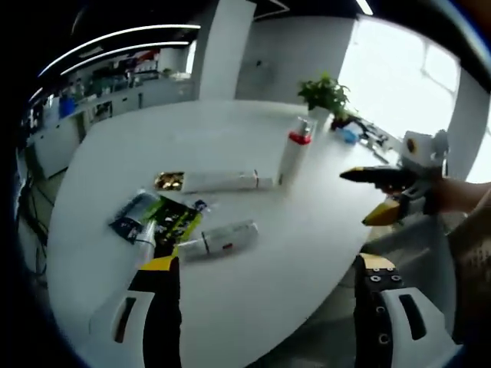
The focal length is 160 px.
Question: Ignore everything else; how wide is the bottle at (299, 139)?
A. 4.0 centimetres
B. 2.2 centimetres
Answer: A

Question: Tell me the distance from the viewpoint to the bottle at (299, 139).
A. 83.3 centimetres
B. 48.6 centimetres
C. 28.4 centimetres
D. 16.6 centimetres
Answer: C

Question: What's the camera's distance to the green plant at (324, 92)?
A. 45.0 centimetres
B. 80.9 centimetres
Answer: B

